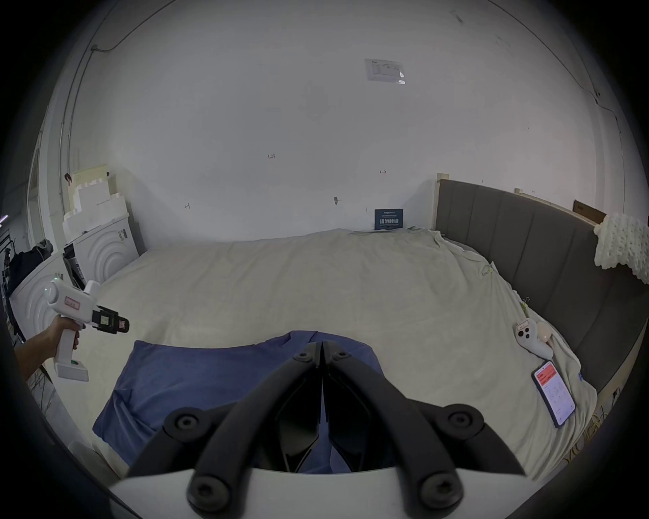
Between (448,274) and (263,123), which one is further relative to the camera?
(263,123)

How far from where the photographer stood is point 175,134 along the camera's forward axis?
2.711 feet

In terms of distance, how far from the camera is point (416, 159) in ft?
3.081

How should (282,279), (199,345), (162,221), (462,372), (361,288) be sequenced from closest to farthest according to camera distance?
(462,372) → (199,345) → (361,288) → (282,279) → (162,221)

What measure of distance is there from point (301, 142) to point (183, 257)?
3.001 feet

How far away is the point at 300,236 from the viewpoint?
111.0 cm

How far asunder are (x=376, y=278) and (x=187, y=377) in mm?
583

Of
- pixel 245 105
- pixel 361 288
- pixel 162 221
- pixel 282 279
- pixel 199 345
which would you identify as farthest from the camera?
pixel 162 221

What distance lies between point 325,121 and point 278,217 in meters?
0.616

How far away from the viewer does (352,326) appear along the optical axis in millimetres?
431

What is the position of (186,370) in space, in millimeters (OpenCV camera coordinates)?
(-306, 244, 305)

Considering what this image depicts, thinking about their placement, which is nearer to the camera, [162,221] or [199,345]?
[199,345]

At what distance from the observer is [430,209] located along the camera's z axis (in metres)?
1.065

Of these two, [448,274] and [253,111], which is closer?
[448,274]

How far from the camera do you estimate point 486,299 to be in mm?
415

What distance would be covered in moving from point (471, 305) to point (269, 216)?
1070 millimetres

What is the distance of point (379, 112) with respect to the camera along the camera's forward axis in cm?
83.2

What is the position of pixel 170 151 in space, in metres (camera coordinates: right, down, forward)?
(-1.038, -0.732, 0.875)

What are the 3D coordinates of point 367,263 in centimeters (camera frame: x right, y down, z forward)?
(15.7, 1.2, 69.1)

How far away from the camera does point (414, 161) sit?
0.944m

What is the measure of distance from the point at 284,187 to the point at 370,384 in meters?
1.097

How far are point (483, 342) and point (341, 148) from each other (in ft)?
3.420

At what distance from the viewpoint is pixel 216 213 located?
1081 millimetres
